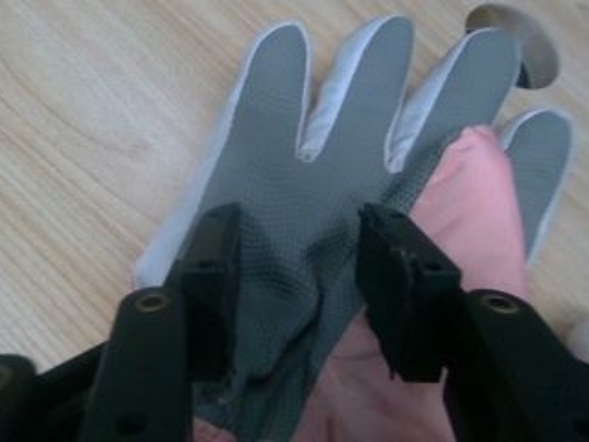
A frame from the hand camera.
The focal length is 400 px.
Query: What's the distance between the grey-palmed white glove at (313, 166) and the pink glove at (468, 210) in centimetres? Roughly is fine. Digits only.
Result: 4
Query: What's the spatial distance between the surface at (21, 175) and the surface at (308, 413) in centimetres? Roughly is fine. Digits only.
Result: 11
Query: From where this photo was taken, how far away is the grey-palmed white glove at (313, 166) in centimetres? Roughly is fine. Digits only.
Result: 10
Query: Quick one: the surface at (300, 293) nearer the lens than the surface at (584, 216)? Yes or no?
Result: Yes.
Query: Find the depth of the pink glove at (468, 210). In centimetres, please. Roughly is fine. Digits only.
Result: 10
Query: Depth check: which is nearer the camera, the surface at (308, 413) or the surface at (69, 98)?
Result: surface at (308, 413)
